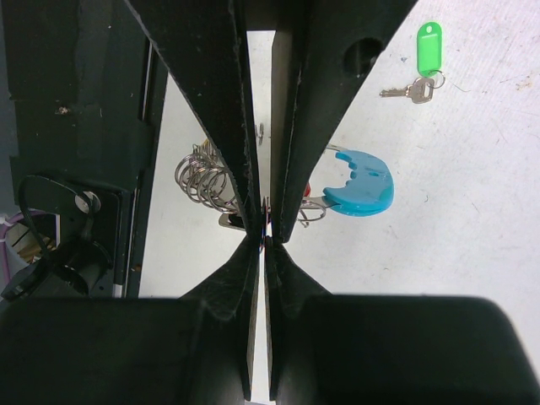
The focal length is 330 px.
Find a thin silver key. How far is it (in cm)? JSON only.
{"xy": [415, 90], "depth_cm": 33.6}
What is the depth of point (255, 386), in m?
0.552
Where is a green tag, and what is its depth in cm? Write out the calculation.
Position in the image: (430, 34)
Endpoints: (429, 23), (429, 76)
Apparent size = 76 - 23 = 53 px
Real size ~ 4.8 cm
Depth = focal length * real size / apparent size = 330 * 4.8 / 53 = 29.9 cm
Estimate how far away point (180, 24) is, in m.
0.062
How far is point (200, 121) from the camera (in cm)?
8.5
